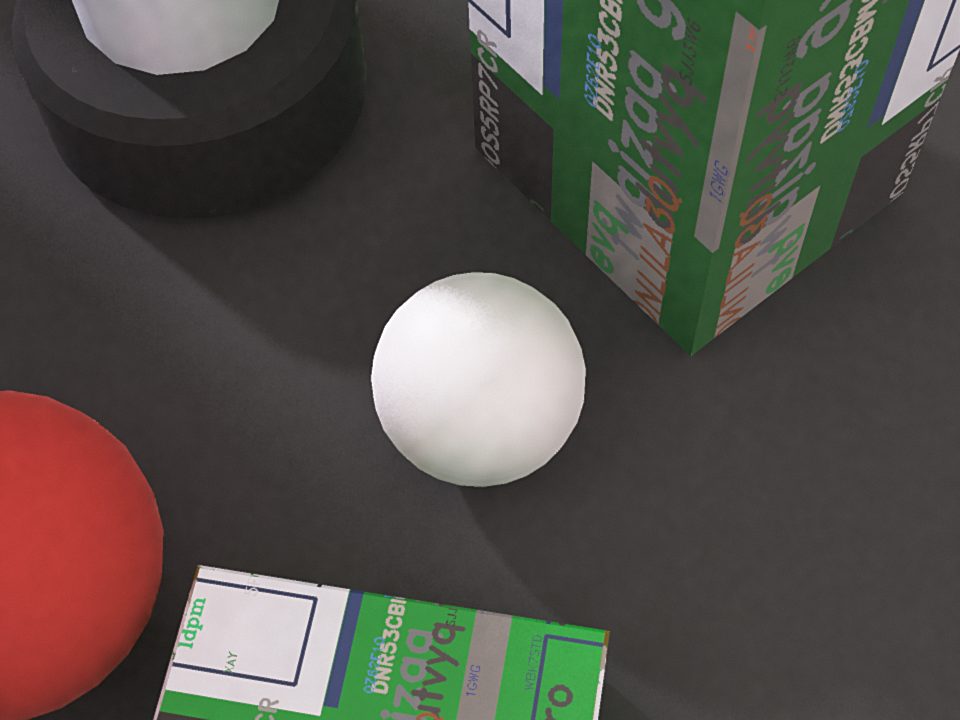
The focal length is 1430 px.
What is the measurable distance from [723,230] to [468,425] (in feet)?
0.200

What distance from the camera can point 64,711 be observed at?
0.914 feet

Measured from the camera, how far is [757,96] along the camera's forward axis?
0.239 metres

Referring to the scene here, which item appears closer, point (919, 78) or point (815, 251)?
point (919, 78)

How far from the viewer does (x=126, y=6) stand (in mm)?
293

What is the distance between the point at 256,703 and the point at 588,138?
0.128 meters

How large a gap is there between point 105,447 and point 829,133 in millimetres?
148

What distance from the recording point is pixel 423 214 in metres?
0.334

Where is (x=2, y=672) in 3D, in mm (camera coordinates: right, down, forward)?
(-80, 53, 241)

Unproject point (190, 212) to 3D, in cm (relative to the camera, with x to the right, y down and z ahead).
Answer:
(-6.6, -3.4, 32.8)

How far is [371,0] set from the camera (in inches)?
14.42

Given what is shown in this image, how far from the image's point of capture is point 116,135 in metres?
0.307

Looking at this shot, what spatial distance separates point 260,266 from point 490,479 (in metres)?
0.084

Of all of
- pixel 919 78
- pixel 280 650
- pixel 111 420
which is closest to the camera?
pixel 280 650

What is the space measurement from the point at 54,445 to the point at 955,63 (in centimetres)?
23.3

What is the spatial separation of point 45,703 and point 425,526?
0.271ft

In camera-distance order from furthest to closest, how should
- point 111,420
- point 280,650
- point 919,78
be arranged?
point 111,420
point 919,78
point 280,650

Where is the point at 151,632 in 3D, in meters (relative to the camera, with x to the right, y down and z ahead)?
(-0.066, 0.054, 0.286)

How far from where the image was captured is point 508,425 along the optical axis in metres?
0.269

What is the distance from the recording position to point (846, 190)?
11.97 inches

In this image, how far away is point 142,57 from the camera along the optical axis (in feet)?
1.007

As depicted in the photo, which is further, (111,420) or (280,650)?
(111,420)
